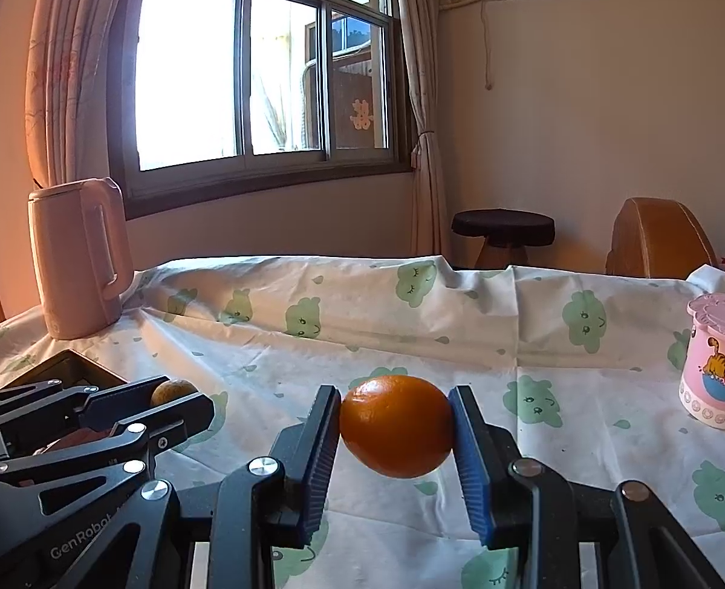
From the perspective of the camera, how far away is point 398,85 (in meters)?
2.100

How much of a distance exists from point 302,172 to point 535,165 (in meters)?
1.477

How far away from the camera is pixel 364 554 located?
153 millimetres

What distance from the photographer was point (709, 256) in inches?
29.86

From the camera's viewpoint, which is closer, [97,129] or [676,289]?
[676,289]

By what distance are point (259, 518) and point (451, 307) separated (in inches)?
11.96

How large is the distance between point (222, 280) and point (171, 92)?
1.188 meters

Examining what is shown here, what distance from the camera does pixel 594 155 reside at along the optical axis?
6.019ft

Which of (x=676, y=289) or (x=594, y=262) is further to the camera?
(x=594, y=262)

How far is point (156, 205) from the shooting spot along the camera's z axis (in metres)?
1.151

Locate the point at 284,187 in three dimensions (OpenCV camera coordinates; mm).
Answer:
(-354, -479, 1595)

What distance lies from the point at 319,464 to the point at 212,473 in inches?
6.74

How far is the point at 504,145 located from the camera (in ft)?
7.156

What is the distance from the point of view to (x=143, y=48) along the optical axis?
3.230 feet

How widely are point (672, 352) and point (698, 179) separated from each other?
2.176 m

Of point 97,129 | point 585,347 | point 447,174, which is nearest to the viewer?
point 585,347

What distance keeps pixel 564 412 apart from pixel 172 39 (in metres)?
1.654

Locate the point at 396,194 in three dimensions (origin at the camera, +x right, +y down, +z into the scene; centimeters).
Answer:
(20.5, -62.0, 223.9)

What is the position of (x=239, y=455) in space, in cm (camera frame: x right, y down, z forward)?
(-8.5, 10.9, 22.7)

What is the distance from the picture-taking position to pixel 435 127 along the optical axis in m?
2.216

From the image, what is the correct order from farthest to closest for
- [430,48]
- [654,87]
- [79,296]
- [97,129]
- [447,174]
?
[447,174] → [430,48] → [654,87] → [97,129] → [79,296]

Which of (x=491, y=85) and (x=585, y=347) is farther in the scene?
(x=491, y=85)

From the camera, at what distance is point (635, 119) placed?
1.585m
